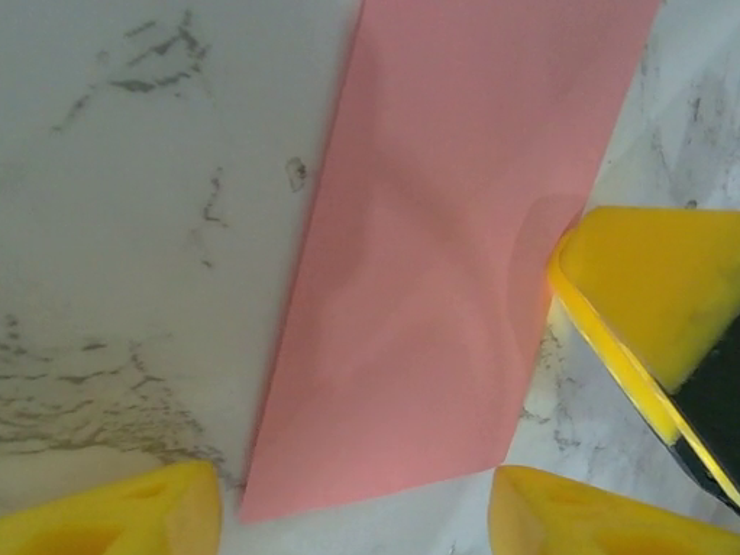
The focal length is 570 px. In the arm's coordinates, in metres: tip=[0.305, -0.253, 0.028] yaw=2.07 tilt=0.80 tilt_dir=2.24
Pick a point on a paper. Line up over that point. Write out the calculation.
Paper: pixel (453, 247)
Where the gripper would land: (287, 447)
Gap right in the image ~ 0.046 m
Gap up in the image ~ 0.031 m
Image right, in the arm's axes = (cos(yaw), sin(yaw)) = (cos(2.07), sin(2.07)) = (-0.479, 0.878)
Image up, in the arm's axes = (-sin(yaw), cos(yaw)) = (-0.878, -0.479)
Move = gap right * image right + gap up * image up = 0.046 * (-0.479, 0.878) + 0.031 * (-0.878, -0.479) = (-0.049, 0.026) m
New position = tip + move = (0.305, -0.253) + (-0.049, 0.026) = (0.256, -0.227) m
Length of the move = sqrt((-0.049)**2 + 0.026**2) = 0.055 m
Lined up already (within 0.02 m)? 0.055 >= 0.02, so no
